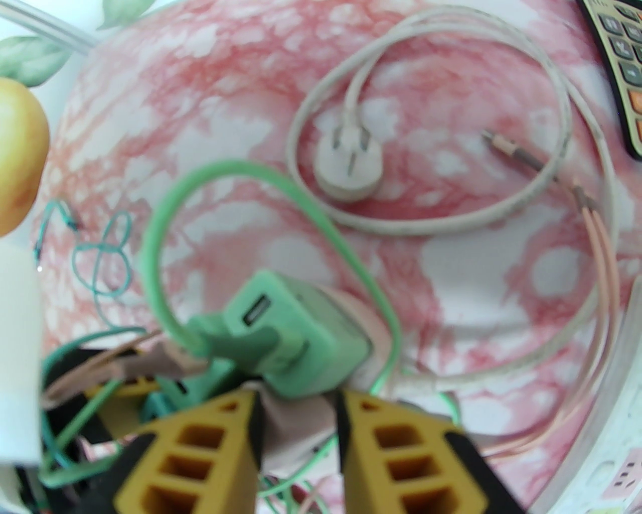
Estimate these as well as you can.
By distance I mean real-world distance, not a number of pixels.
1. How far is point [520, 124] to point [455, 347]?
123 mm or so.
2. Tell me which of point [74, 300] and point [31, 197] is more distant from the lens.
It's point [31, 197].
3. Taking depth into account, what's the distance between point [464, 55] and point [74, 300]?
~415 mm
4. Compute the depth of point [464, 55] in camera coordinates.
The camera is 156 mm from point [464, 55].
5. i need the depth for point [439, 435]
59 mm, roughly.
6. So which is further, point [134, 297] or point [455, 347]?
Point [134, 297], by depth.
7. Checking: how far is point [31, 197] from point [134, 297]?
About 405 mm apart.
